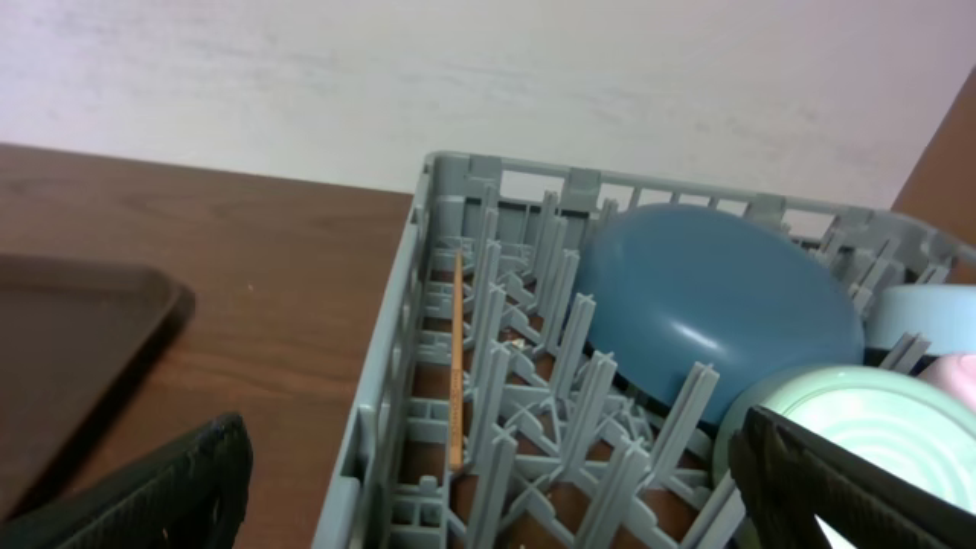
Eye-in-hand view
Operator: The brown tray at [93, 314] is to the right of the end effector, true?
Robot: No
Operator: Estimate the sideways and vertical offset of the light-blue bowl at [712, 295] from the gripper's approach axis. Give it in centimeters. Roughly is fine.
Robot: 14cm right, 6cm down
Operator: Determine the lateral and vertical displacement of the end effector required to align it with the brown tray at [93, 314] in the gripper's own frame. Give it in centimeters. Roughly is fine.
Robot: 28cm left, 10cm down
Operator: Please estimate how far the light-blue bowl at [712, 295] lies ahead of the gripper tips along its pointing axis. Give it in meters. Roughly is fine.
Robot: About 0.19m
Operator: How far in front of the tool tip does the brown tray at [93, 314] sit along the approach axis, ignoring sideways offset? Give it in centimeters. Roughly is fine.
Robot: About 23cm
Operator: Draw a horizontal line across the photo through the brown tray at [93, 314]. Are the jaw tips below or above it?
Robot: Below
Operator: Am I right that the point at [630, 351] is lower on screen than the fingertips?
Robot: No
